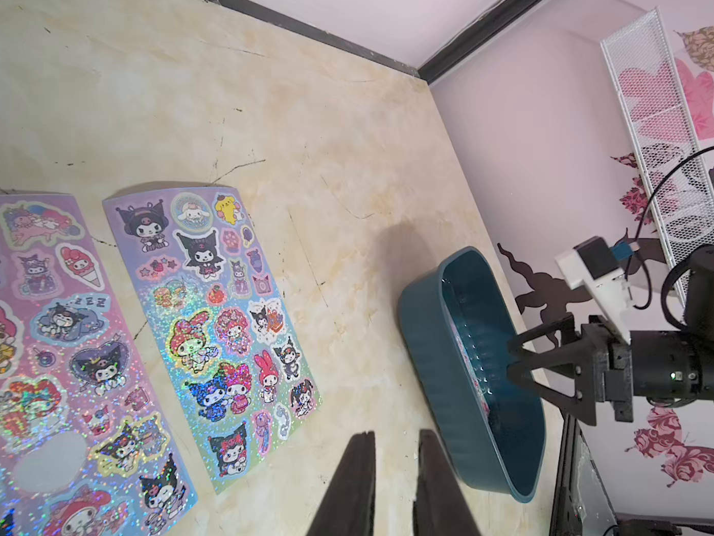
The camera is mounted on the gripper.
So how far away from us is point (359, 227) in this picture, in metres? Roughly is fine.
Maybe 0.37 metres.
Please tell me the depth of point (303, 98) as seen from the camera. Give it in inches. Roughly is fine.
14 inches.
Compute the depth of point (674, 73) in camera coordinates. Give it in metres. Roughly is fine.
0.49 metres, roughly.
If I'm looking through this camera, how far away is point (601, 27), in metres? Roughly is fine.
0.54 metres or so.
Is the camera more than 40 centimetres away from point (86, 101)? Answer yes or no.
No.
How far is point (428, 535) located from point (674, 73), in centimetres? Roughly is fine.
About 74 centimetres apart.
